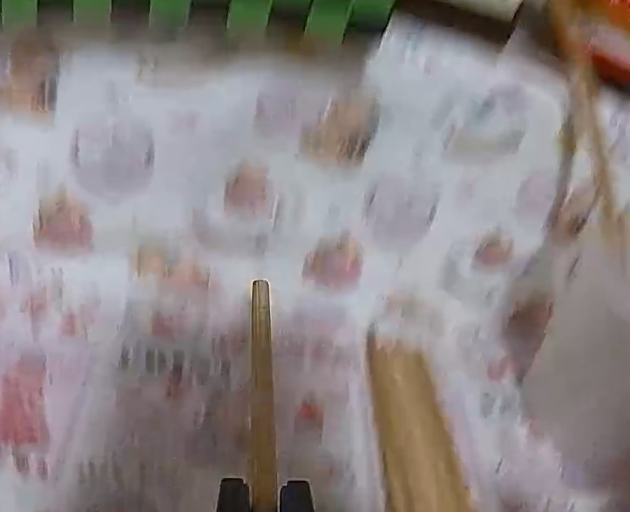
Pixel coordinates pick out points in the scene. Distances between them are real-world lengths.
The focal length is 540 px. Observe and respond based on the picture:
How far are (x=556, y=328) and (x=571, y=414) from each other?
0.138 feet

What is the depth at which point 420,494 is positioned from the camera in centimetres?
19.6

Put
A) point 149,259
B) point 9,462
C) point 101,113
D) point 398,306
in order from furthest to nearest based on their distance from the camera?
point 398,306 > point 149,259 > point 101,113 > point 9,462

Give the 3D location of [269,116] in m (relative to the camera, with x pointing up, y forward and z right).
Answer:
(0.058, 0.214, -0.017)

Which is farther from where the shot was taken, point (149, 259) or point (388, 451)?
point (149, 259)

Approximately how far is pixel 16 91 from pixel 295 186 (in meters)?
0.127

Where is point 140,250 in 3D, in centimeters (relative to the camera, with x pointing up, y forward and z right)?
(0.4, 24.5, -8.2)

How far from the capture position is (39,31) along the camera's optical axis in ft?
0.574

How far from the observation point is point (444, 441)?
0.735ft

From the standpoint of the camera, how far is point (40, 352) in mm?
215

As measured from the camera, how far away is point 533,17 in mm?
271

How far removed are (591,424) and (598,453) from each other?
0.066ft

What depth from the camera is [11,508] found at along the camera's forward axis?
15.2 cm

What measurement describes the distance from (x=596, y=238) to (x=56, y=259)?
0.820ft

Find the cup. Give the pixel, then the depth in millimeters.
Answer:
(609,352), 204 millimeters

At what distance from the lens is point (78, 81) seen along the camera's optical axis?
19.0 cm

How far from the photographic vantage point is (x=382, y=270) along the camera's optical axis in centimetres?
27.3

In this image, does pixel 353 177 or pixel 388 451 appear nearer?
pixel 388 451
